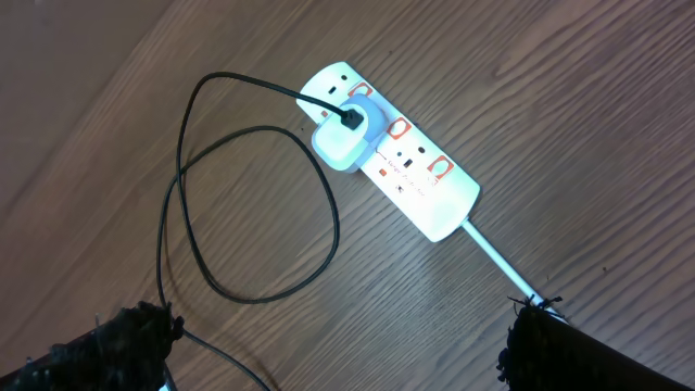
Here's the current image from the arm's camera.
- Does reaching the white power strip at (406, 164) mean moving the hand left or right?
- The white power strip at (406, 164)? right.
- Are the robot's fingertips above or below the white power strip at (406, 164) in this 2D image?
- The robot's fingertips appear below the white power strip at (406, 164) in the 2D image.
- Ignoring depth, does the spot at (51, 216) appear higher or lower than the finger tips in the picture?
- The spot at (51, 216) is higher in the picture.
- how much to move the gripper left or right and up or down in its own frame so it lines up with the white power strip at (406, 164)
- You'd move 2.2 in to the right and 1.5 in down.
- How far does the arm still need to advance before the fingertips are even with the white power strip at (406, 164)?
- About 9.2 in, forward only.
